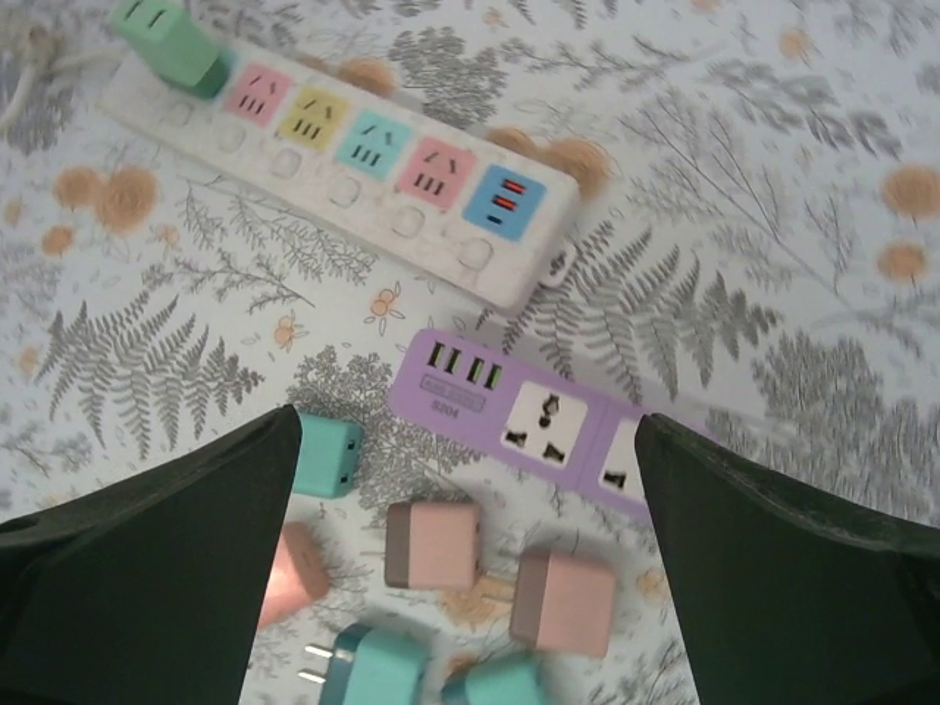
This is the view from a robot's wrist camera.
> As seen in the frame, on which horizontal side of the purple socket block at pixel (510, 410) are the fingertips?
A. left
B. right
A. left
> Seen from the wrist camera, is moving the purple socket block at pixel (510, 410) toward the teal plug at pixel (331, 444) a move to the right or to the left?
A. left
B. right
A. left
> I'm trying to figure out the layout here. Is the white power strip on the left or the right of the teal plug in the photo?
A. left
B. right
B. right
